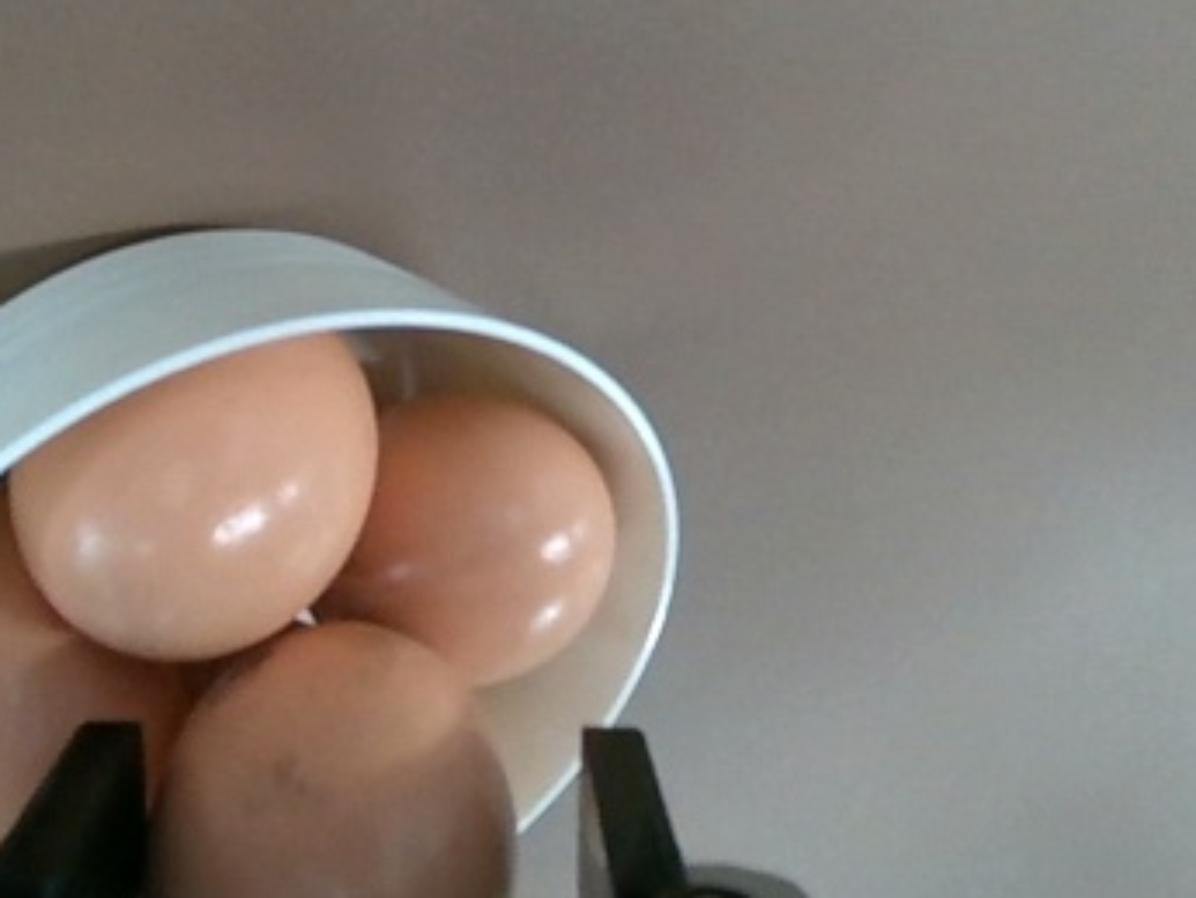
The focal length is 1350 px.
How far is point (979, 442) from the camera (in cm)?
30.1
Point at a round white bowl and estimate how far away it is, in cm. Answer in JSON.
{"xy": [154, 310], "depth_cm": 15.1}
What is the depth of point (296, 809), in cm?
13.8
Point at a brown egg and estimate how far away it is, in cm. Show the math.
Pixel: (331, 830)
Edges: (150, 870), (511, 870)
Span in pixels = 511 − 150 = 361 px
True span ≈ 3.9 cm
Distance from the camera = focal length × true span / span in pixels = 1350 × 3.9 / 361 = 14.6 cm
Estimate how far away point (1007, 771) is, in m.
0.402
